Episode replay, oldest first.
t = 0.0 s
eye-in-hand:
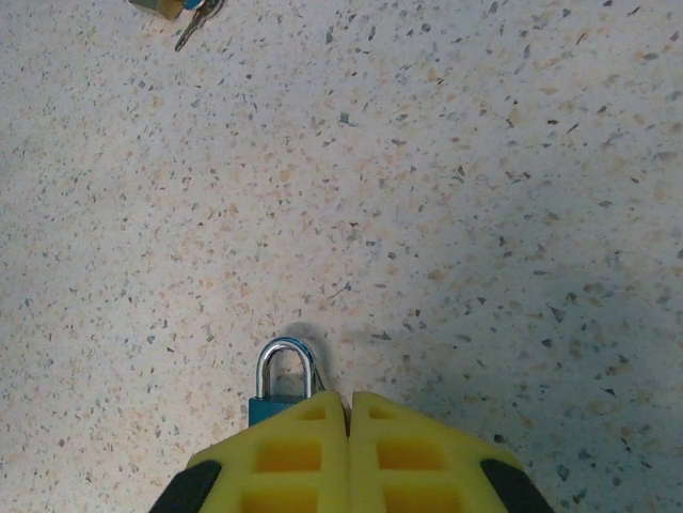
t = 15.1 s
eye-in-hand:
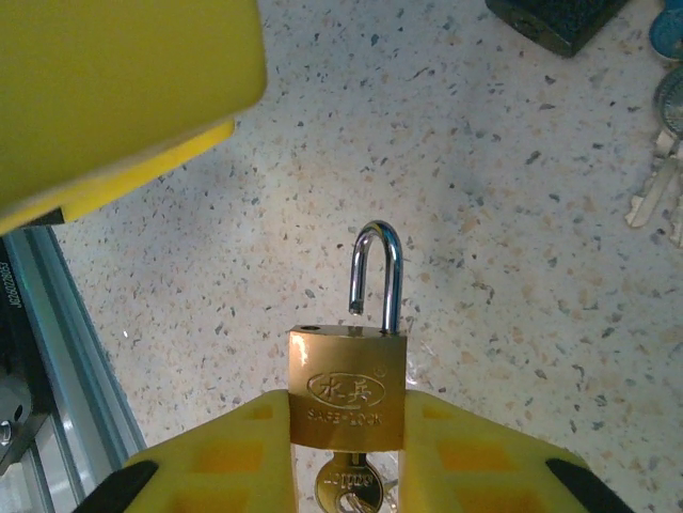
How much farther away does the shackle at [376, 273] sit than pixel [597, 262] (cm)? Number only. 3.3
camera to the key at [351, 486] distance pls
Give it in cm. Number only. 8.8
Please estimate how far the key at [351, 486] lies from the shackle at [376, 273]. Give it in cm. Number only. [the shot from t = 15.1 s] 6.5
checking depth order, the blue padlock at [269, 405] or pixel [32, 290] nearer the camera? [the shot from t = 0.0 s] blue padlock at [269, 405]
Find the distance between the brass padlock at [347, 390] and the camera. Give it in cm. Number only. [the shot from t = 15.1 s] 8.6
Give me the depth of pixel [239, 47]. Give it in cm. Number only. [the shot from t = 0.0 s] 16.0
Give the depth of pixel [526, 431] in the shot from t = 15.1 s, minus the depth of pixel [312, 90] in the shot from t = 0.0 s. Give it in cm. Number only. -3.4
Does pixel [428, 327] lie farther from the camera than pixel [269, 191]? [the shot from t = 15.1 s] Nope.
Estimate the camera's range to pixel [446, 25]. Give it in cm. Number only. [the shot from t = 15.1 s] 13.3
